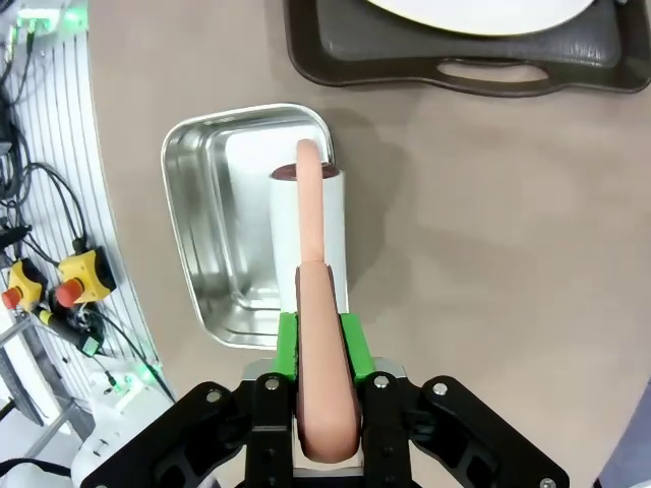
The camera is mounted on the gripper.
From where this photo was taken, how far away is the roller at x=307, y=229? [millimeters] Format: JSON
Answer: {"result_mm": 176}
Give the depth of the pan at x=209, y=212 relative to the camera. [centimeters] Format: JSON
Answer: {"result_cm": 30.2}
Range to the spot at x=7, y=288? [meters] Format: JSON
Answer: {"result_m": 0.564}
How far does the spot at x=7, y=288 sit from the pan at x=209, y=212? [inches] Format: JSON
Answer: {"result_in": 25.1}
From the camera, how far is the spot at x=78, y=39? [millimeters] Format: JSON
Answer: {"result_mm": 410}
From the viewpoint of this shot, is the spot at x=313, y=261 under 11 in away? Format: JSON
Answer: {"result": true}
